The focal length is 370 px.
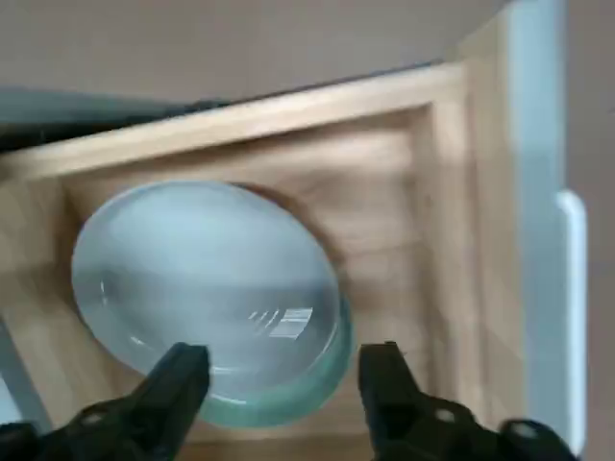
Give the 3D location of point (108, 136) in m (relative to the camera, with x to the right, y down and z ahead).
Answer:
(-0.097, -0.047, 0.176)

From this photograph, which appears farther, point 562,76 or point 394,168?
point 562,76

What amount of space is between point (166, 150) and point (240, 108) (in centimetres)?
4.1

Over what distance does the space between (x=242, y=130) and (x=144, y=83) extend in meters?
0.337

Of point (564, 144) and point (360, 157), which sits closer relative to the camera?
point (360, 157)

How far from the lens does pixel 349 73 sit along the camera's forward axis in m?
0.405

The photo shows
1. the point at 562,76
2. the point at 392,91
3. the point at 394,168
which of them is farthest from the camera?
the point at 562,76

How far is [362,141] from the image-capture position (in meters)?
0.243

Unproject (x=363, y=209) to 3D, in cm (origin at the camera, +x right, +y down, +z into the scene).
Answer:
(3.7, -1.7, 25.9)

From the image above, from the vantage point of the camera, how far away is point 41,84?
1.471 feet

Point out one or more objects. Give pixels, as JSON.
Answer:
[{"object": "whitish gray plate", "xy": [203, 279]}, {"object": "mint green plate", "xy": [289, 396]}]

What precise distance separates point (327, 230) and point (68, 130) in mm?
175

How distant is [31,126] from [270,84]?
0.270m

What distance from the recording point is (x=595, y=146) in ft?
1.305

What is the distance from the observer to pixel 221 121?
0.169m

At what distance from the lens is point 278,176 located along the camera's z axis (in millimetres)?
256

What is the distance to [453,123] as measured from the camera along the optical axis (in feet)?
0.541

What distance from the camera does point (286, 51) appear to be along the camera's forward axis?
40.6 cm
